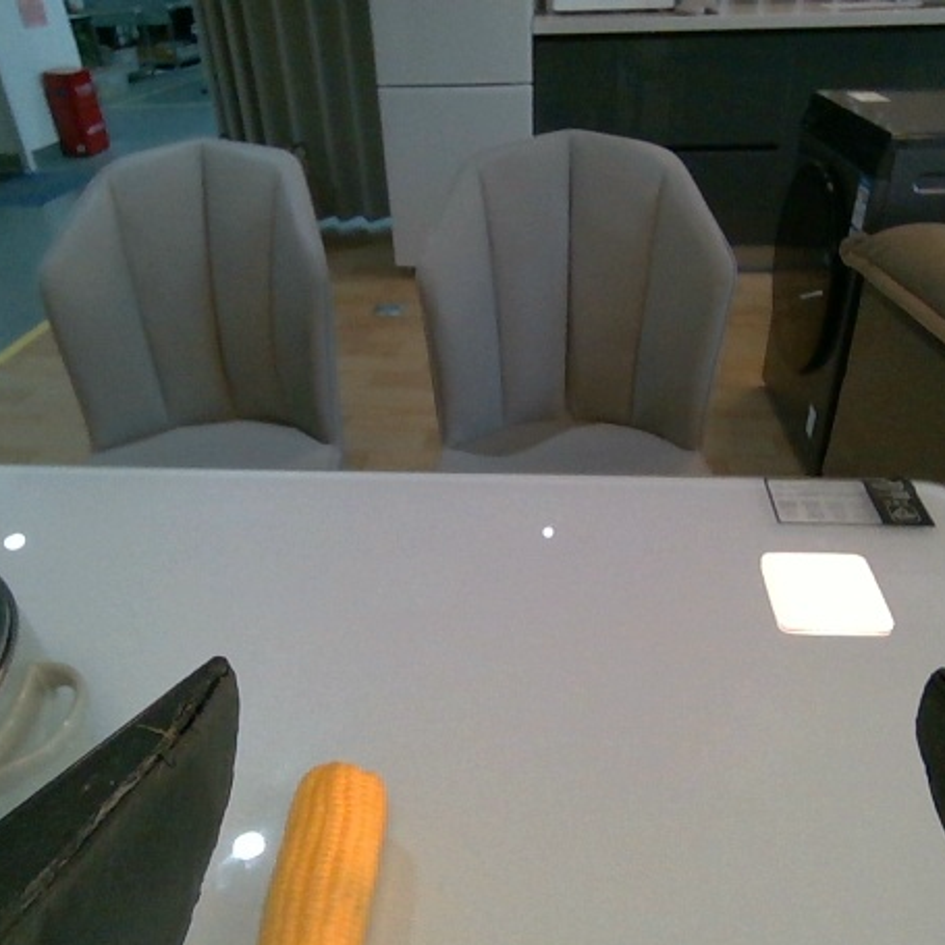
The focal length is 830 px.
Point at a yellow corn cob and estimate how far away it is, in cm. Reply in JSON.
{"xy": [318, 883], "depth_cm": 38.8}
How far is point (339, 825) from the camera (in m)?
0.414
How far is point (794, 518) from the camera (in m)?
0.747
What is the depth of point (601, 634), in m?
0.627
